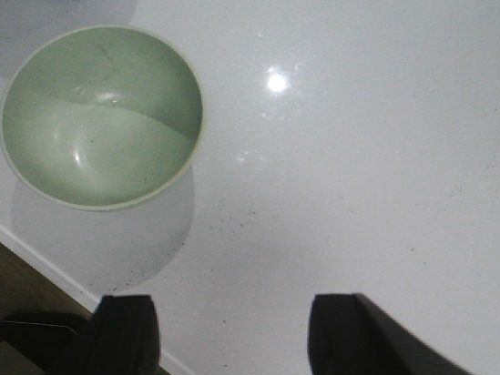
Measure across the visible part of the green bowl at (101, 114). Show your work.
Physical size ~ 12.5 cm
Opposite edges: (6, 90), (196, 143)
Size in pixels = sqrt((196 - 6)**2 + (143 - 90)**2) = 197 px
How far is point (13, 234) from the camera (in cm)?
33.0
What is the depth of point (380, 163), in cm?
35.0
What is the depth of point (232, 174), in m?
0.345
